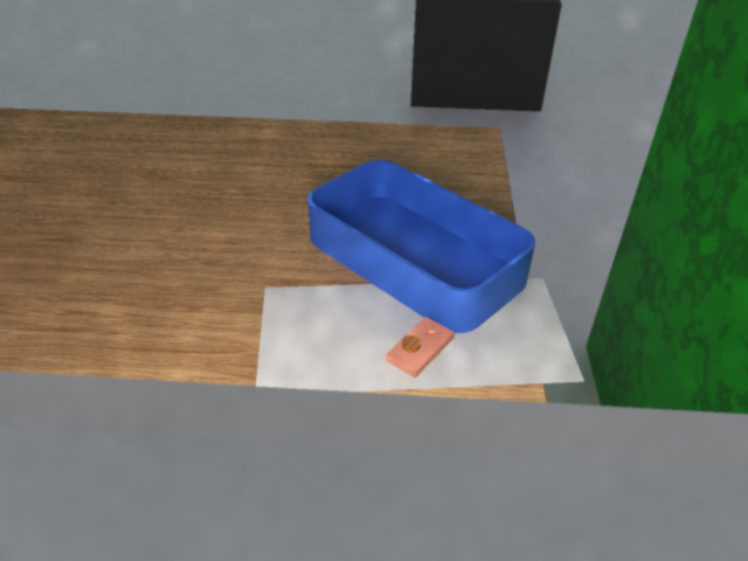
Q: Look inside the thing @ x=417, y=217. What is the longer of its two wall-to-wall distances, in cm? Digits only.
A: 34
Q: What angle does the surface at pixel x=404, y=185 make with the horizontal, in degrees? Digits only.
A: 90
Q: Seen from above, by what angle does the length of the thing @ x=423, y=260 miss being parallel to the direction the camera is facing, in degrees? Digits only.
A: 46
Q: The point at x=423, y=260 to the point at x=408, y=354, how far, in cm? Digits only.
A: 22
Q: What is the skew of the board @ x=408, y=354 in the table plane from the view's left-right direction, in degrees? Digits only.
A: 52
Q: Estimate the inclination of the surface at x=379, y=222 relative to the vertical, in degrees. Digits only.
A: 90
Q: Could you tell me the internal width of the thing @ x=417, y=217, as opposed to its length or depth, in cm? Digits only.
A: 18
